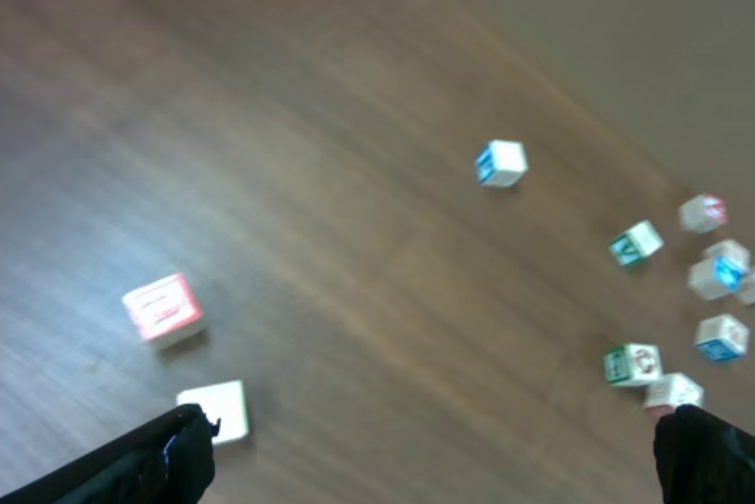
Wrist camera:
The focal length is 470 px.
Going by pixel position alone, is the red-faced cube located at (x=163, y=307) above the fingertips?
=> yes
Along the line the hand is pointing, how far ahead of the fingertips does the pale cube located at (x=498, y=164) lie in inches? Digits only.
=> 13.1
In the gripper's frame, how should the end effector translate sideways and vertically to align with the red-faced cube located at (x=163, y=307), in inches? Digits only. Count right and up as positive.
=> [-6.1, -2.5]
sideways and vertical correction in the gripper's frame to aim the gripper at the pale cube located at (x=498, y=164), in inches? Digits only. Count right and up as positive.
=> [1.8, -1.2]
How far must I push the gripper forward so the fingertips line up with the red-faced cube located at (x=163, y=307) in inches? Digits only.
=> 6.0
